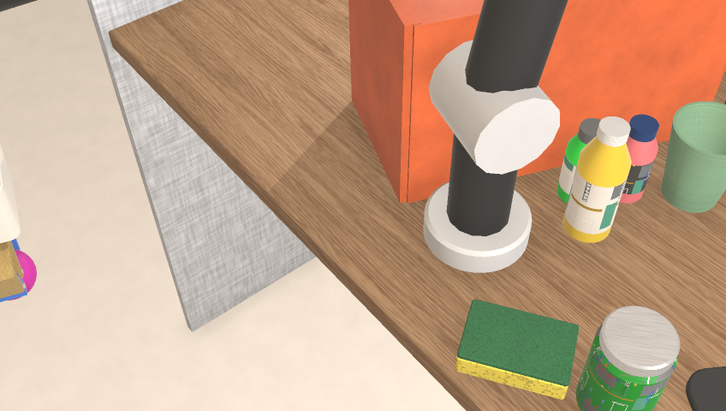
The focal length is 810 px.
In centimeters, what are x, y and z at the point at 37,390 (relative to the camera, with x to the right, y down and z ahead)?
(-65.5, 37.1, 162.8)

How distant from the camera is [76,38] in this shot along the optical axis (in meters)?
2.430

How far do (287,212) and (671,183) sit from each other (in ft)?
1.411

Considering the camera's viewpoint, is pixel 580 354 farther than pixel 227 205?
No

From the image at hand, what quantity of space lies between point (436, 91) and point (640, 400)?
328mm

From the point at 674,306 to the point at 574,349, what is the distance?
0.141 m

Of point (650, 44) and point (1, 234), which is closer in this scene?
point (1, 234)

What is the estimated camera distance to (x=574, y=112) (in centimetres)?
90.0

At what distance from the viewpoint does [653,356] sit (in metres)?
0.654

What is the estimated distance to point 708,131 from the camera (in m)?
0.904

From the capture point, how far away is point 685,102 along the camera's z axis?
0.946 m

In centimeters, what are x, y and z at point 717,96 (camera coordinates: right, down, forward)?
(45.7, -14.1, 104.3)

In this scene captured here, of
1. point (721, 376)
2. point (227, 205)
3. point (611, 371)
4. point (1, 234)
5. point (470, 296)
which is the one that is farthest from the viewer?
point (227, 205)

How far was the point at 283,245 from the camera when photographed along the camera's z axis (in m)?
1.742

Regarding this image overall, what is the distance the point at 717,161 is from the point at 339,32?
21.48 inches

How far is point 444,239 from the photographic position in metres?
0.842

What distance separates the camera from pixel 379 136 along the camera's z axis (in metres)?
0.945

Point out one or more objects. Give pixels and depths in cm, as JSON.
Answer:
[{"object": "jar", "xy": [628, 361], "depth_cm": 65.1}, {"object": "cup", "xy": [693, 166], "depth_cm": 85.3}, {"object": "bottle", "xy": [640, 156], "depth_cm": 86.7}]
